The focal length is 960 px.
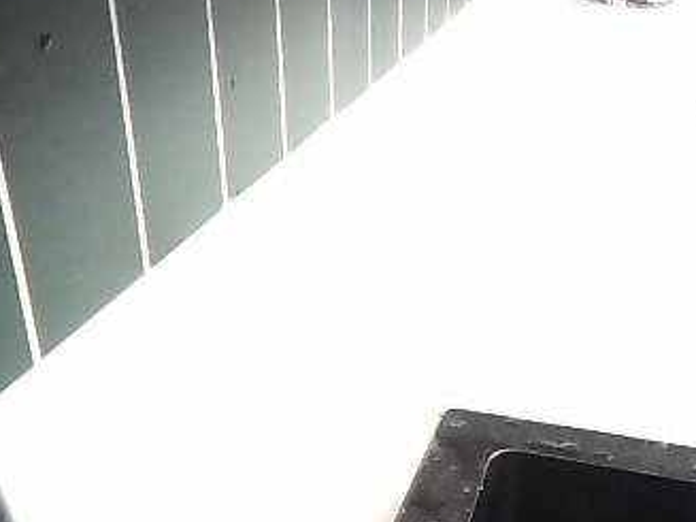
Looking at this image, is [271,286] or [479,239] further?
[479,239]

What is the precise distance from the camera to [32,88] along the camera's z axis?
12.43 inches

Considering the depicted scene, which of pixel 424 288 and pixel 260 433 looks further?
pixel 424 288

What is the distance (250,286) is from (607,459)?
0.632 ft

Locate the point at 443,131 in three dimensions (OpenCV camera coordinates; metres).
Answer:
(0.074, -0.100, 0.760)

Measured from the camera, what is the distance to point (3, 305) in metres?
0.311

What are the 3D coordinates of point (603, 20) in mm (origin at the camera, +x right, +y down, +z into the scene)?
(293, -274, 1135)

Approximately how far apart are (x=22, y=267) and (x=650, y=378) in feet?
0.879

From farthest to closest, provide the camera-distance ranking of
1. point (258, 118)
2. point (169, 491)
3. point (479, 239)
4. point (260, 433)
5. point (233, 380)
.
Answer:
point (479, 239) → point (258, 118) → point (233, 380) → point (260, 433) → point (169, 491)

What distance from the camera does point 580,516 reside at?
0.365m

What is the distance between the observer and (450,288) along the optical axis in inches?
20.05

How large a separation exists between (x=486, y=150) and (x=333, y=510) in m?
0.421

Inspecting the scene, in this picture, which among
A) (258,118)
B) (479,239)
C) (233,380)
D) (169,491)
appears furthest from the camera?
(479,239)

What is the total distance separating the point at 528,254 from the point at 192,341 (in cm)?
21.6

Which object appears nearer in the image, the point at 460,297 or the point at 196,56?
the point at 196,56

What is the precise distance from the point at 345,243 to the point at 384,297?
0.074 metres

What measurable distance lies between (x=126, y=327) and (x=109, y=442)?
0.044 m

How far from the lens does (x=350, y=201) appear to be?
0.602 meters

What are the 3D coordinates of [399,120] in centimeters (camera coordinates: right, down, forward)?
(3.6, -9.8, 68.7)

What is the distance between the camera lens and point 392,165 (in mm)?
684

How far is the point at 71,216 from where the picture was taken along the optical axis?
341 mm

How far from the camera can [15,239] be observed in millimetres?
313

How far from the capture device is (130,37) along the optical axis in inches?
14.53
